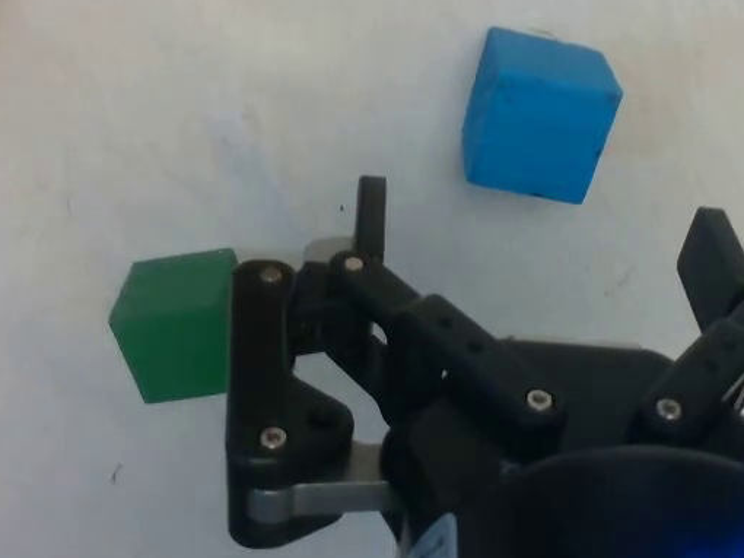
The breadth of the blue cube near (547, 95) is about 6.1 cm.
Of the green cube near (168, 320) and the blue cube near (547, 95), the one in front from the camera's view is the blue cube.
